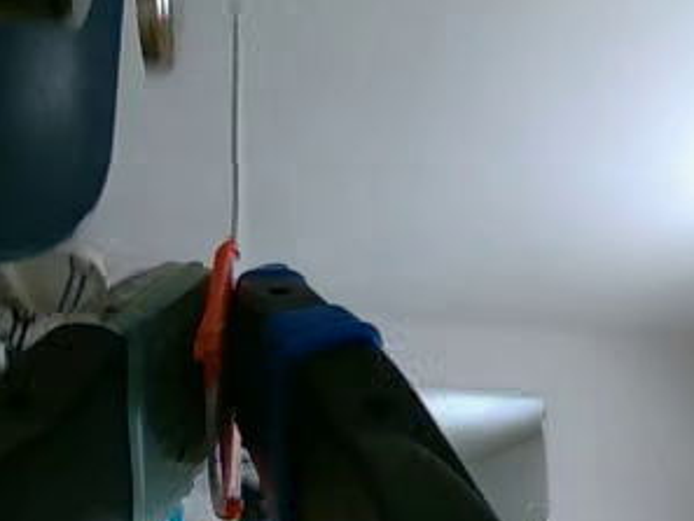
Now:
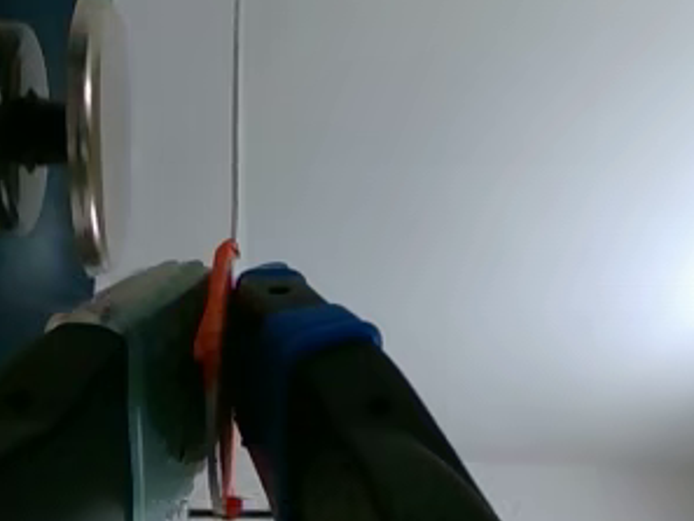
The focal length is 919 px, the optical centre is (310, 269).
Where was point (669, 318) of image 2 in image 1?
[685, 190]
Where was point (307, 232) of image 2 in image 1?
[323, 89]
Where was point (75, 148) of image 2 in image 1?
out of view
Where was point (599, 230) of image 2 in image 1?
[623, 96]
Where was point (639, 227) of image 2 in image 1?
[664, 95]
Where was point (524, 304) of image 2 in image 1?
[540, 171]
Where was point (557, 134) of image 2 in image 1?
out of view
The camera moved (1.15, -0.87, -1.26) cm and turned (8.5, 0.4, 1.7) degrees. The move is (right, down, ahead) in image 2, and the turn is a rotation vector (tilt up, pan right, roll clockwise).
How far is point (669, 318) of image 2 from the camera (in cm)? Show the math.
In image 1: (685, 190)
Lens distortion: small
Without the rotation = (685, 190) rotated by (-8.5, -0.4, -1.7) degrees = (676, 316)
Disparity in x = 676 − 669 = 7 px, too small to triangulate
Depth ≈ 186.6 cm
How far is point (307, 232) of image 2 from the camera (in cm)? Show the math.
In image 1: (323, 89)
Lens distortion: small
Without the rotation = (323, 89) rotated by (-8.5, -0.4, -1.7) degrees = (313, 227)
Disparity in x = 313 − 307 = 6 px, too small to triangulate
Depth ≈ 162.1 cm
